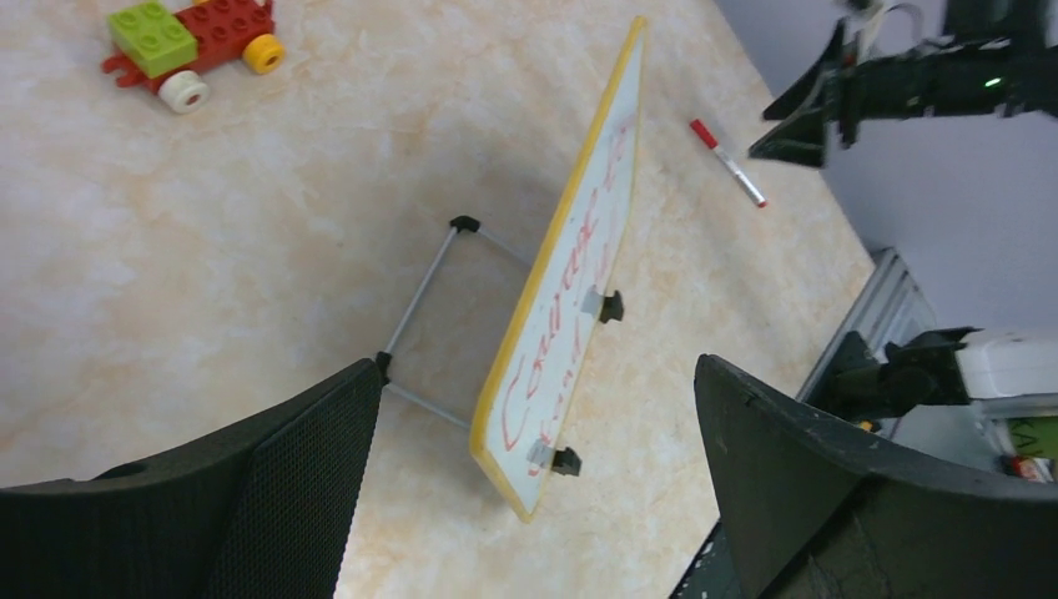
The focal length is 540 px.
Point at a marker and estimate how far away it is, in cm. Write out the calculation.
Position in the image: (695, 124)
Endpoints: (693, 121), (764, 205)
Apparent size = sqrt((764 - 693)^2 + (205 - 121)^2) = 110 px
True size ≈ 13.9 cm
Distance from the camera = focal length * true size / apparent size = 540 * 13.9 / 110 = 68.2 cm
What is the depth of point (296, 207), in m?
0.385
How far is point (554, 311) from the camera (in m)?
0.292
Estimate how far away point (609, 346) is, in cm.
49.9
